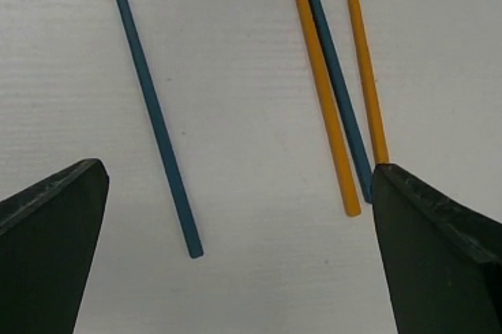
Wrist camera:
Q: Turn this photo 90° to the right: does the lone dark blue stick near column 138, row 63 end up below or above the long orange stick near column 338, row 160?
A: above
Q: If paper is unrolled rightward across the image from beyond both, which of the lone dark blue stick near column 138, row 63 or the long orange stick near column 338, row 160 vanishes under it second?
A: the long orange stick
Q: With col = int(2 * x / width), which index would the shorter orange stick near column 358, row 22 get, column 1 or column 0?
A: column 1
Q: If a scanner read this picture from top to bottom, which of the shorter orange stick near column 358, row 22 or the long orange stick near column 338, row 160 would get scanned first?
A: the shorter orange stick
